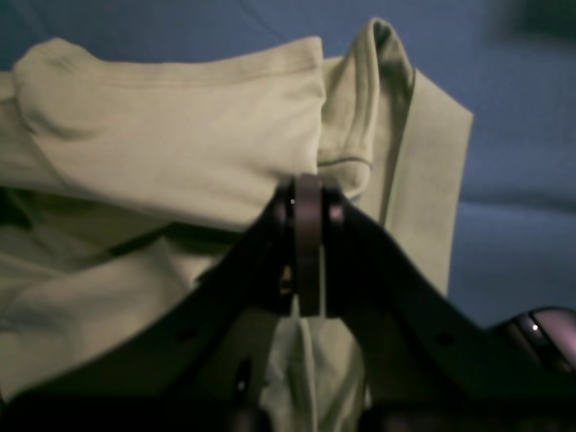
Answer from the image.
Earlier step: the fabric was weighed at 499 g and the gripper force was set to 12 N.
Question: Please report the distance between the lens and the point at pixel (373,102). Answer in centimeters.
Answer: Roughly 17.0 cm.

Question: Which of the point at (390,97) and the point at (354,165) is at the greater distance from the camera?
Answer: The point at (390,97) sits farther back.

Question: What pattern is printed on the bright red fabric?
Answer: The fabric is plain pale cream, not red.

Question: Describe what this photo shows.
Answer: A pale cream cloth lies folded and rumpled on a blue surface. A dark gripper reaches in from the bottom of the view, in front of the fabric. Part of a dark, shiny object shows at the lower right edge.

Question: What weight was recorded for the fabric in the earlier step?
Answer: The fabric was recorded as weighing 499 g.

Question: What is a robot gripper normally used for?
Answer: Grasping and holding objects

